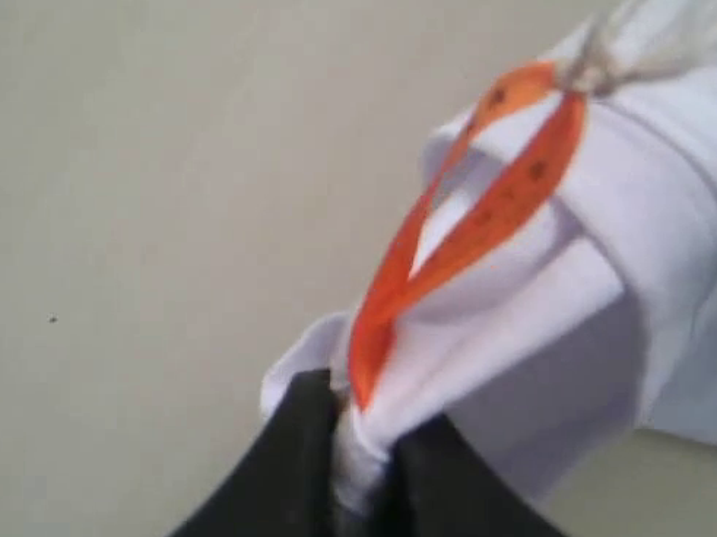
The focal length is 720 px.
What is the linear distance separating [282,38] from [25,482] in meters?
0.290

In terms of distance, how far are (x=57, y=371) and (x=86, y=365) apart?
0.021 metres

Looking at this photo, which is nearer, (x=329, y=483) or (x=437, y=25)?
(x=329, y=483)

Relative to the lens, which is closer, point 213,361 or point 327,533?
point 327,533

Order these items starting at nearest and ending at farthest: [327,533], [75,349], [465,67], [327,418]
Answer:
[327,533], [327,418], [465,67], [75,349]

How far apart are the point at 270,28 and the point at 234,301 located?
134 mm

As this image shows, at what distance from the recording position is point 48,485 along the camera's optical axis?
1.353 ft

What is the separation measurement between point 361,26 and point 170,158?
120mm

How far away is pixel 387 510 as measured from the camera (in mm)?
77

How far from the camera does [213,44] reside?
1.145 ft

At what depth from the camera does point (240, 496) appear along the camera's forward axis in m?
0.081

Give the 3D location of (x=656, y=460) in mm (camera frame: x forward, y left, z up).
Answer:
(293, -118, -76)

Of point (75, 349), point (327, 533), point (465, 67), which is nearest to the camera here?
point (327, 533)

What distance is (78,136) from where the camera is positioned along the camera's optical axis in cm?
38.4

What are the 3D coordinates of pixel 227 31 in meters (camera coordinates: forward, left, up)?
(0.346, 0.064, 0.116)

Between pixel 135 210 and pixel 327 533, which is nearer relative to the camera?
pixel 327 533

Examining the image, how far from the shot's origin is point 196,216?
36.2 cm

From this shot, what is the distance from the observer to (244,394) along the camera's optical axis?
36.1 centimetres

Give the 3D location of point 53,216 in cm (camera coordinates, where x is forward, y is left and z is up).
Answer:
(39.5, 16.8, 2.9)

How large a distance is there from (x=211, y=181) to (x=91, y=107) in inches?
3.29

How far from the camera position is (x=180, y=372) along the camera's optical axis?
373mm

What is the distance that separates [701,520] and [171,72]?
30.9 cm

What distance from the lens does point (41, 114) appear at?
39.1 cm
